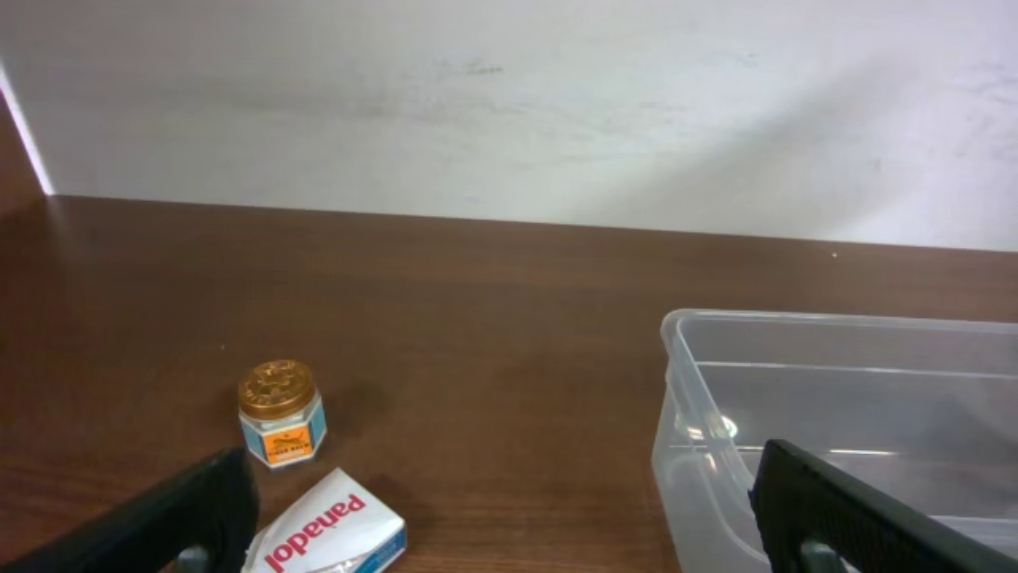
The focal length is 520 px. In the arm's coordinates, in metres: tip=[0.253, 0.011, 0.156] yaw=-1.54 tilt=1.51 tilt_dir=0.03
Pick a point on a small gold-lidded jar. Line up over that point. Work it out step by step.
Small gold-lidded jar: at (280, 400)
Spot straight below the gripper: below the image
Error right in the image ≈ -0.115 m
Error up in the image ≈ 0.140 m
Image right, in the arm's axes = (cos(yaw), sin(yaw)) = (cos(-1.54), sin(-1.54)) = (0.031, -1.000)
Image up, in the arm's axes = (-sin(yaw), cos(yaw)) = (1.000, 0.031)
Move = error right × image right + error up × image up = -0.115 × (0.031, -1.000) + 0.140 × (1.000, 0.031) = (0.136, 0.119) m
Goal = tip + move = (0.253, 0.011) + (0.136, 0.119) = (0.389, 0.130) m
Distance to move = √(0.136² + 0.119²) = 0.181 m
Lined up already (within 0.02 m)? 0.181 ≥ 0.02, so no
